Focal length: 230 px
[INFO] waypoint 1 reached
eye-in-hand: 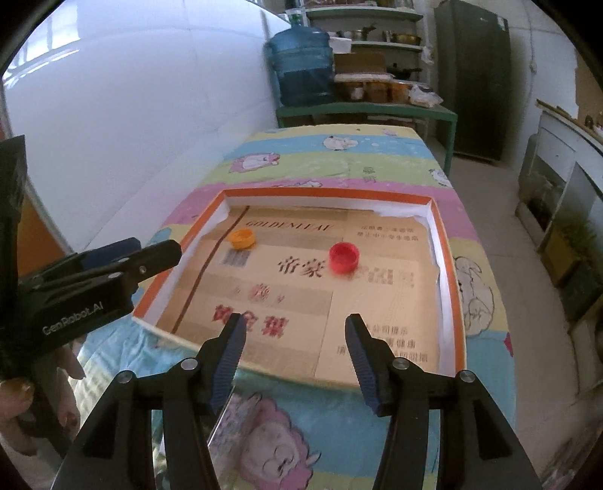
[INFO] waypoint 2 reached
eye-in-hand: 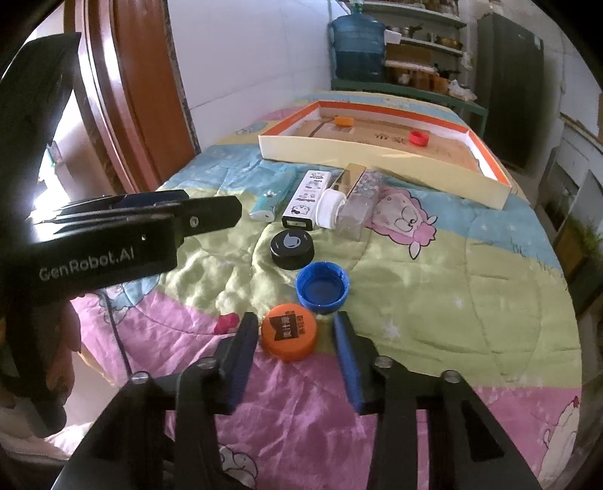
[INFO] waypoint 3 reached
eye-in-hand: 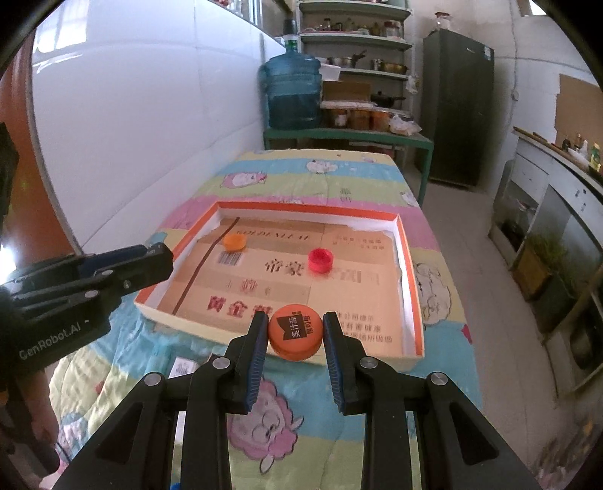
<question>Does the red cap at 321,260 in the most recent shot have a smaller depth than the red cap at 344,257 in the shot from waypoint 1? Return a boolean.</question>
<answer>False</answer>
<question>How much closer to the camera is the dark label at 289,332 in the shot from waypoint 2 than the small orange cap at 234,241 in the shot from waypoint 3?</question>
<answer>8 inches</answer>
